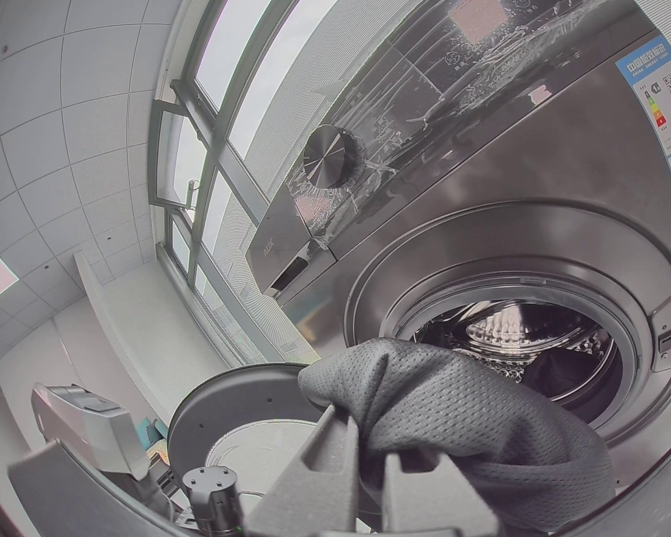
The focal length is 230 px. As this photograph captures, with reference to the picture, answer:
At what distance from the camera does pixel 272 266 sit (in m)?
0.350

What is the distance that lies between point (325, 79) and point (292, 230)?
1051 millimetres

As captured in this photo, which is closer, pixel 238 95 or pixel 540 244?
pixel 540 244

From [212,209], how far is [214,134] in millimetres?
761

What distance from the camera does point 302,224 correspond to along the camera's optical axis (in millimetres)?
265

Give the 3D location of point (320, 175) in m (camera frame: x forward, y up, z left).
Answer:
(0.206, 0.088, 0.016)

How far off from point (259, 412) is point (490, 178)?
0.401m

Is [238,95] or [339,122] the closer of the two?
[339,122]

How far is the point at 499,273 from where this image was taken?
0.166m

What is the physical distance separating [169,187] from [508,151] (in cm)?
320.6

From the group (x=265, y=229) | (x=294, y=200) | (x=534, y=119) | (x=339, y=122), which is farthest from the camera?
(x=265, y=229)

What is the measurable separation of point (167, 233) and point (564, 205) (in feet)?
14.366

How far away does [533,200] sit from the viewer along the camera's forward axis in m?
0.121

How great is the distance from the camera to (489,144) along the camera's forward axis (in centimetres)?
12.2

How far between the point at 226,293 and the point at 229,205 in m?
1.192

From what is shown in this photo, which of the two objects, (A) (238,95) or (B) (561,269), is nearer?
(B) (561,269)

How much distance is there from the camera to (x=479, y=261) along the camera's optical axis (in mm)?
173

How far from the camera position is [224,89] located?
4.335ft

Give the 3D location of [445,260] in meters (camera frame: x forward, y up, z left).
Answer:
(0.193, 0.007, -0.100)

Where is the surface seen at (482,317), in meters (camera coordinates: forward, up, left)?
(0.487, -0.124, -0.365)

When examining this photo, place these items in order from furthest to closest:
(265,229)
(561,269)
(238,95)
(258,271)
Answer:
(238,95), (258,271), (265,229), (561,269)

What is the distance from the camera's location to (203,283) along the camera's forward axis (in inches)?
123.94

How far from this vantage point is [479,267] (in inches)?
6.93
